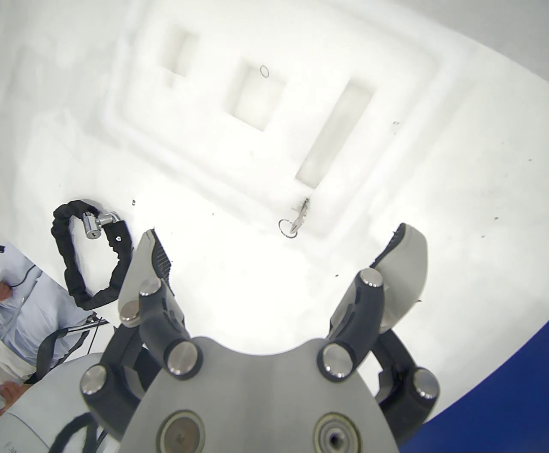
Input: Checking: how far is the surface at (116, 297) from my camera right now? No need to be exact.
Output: Approximately 35 cm.
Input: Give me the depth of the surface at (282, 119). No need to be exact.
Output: It's 20 cm away.
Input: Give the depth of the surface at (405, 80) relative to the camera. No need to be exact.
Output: The surface at (405, 80) sits about 16 cm away.
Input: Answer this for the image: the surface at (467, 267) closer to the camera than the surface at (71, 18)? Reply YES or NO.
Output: YES
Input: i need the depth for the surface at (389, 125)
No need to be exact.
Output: Depth: 17 cm.
